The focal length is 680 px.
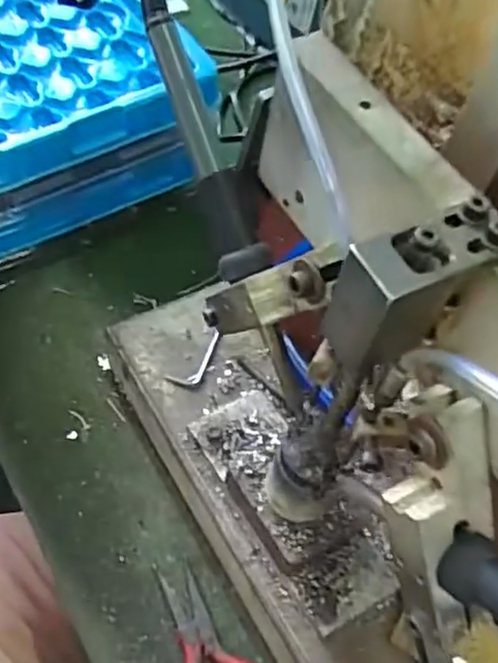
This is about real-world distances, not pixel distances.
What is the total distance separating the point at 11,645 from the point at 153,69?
1.413 ft

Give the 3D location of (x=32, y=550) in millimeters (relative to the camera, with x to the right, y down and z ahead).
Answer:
(-184, 186, 546)

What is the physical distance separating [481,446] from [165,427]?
0.668 ft

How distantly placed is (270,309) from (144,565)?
196 mm

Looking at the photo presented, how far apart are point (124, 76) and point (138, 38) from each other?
0.04 m

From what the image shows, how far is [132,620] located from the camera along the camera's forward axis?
1.201ft

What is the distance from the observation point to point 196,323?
0.43 meters

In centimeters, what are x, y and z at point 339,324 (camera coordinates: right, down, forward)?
(2.6, -0.1, 20.6)

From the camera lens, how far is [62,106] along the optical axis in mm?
455

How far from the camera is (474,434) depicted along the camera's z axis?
220 mm

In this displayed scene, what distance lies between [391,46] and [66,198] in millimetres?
243

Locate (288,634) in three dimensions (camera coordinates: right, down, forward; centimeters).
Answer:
(1.9, 15.0, 32.8)

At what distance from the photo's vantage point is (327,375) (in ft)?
0.85

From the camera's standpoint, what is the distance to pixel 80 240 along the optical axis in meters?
0.50

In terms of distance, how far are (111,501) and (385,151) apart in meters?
0.27

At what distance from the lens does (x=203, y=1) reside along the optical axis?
2.329ft

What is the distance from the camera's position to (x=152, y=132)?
1.497 feet

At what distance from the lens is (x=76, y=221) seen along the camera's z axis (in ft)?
1.57
